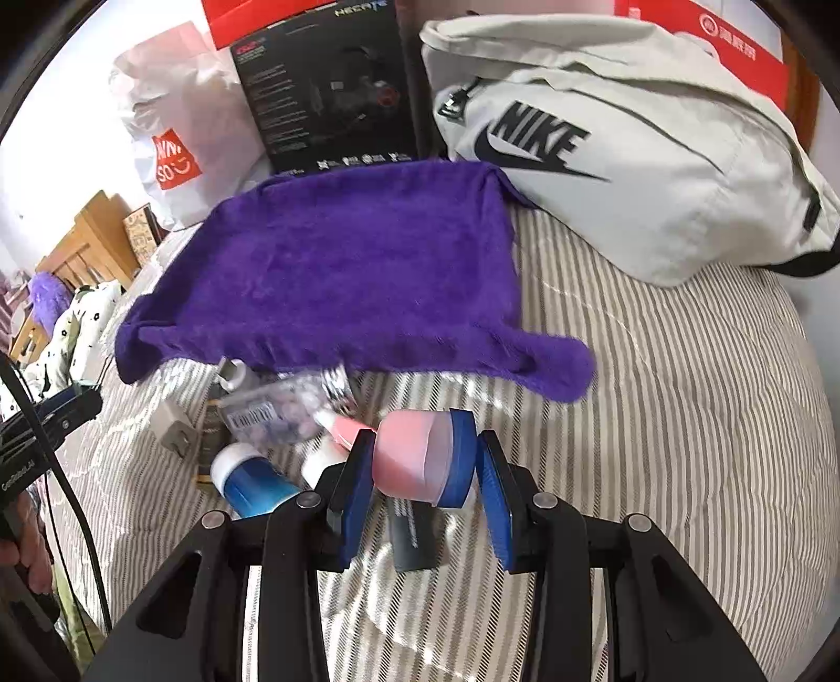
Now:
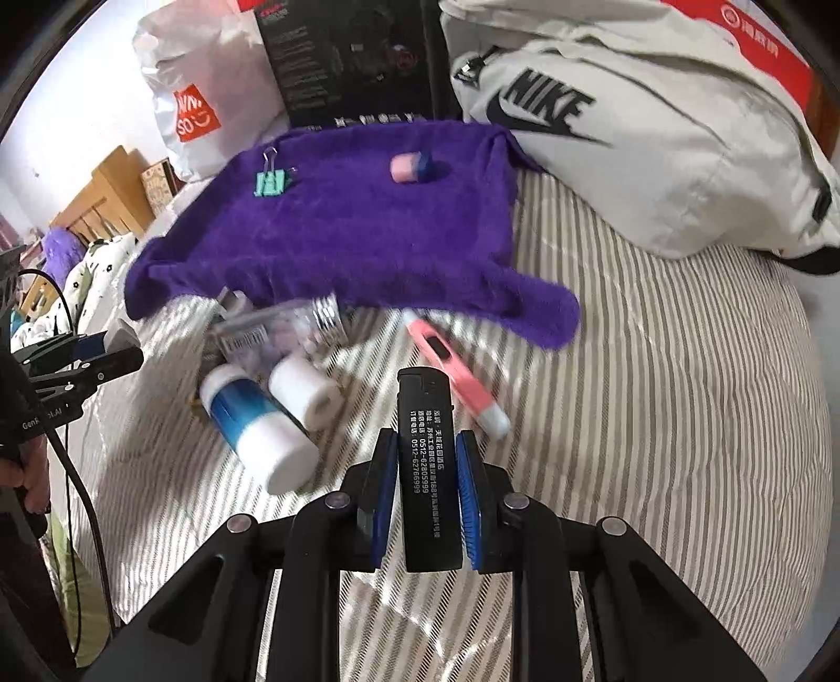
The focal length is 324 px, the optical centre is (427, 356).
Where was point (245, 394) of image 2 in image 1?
[259, 475]
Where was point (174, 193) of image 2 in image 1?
[157, 241]
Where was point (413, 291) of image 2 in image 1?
[422, 355]
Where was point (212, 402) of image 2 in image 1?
[225, 483]
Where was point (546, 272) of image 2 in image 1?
[551, 318]
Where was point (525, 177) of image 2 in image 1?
[518, 215]
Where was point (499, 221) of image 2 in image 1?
[504, 273]
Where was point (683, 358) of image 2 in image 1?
[690, 389]
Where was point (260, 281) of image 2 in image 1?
[258, 349]
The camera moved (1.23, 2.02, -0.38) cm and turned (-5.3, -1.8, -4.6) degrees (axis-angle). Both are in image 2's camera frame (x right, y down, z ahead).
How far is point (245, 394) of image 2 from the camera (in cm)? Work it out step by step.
In image 1: (259, 475)
Lens distortion: too large to triangulate
Estimated depth ≈ 15.2 cm
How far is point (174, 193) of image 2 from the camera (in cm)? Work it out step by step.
In image 1: (157, 241)
Lens distortion: too large to triangulate
Estimated depth ≈ 57.4 cm
